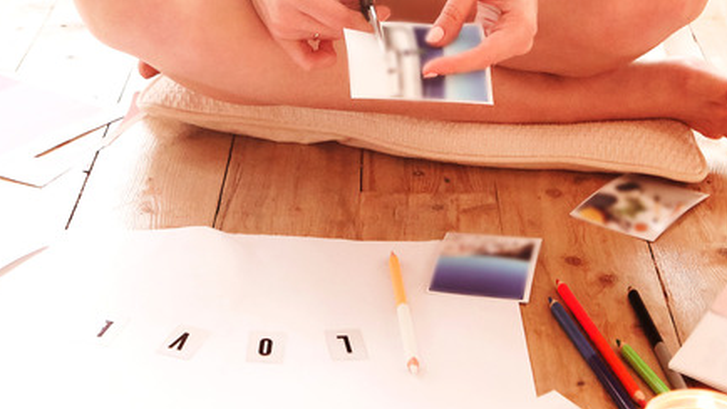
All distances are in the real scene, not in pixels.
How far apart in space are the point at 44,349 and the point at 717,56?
1.15 m

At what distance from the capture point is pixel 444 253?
1384 millimetres

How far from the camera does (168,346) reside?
1.22 metres

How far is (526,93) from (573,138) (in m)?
0.08

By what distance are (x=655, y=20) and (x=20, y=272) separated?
80cm

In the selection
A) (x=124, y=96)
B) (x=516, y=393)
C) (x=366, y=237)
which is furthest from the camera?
(x=124, y=96)

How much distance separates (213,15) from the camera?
1512 mm

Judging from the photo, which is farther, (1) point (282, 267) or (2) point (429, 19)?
(2) point (429, 19)

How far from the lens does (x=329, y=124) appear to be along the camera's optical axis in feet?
5.37

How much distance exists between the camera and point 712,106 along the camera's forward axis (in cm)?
160

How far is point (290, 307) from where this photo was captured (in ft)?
4.23

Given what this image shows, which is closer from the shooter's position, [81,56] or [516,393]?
[516,393]

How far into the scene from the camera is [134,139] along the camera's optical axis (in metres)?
1.65

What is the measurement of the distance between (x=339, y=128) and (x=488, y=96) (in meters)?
0.33

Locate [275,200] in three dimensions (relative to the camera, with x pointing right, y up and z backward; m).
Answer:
(-0.11, 0.01, -1.52)

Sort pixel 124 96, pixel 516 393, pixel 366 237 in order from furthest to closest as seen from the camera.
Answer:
pixel 124 96 → pixel 366 237 → pixel 516 393

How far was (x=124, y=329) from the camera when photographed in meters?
1.25

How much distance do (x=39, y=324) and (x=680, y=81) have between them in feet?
2.75

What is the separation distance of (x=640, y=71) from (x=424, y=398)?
64cm

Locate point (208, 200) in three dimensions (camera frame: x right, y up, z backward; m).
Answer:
(-0.19, 0.01, -1.51)

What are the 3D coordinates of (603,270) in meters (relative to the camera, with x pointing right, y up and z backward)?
(0.26, -0.07, -1.38)

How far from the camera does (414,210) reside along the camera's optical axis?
4.90ft
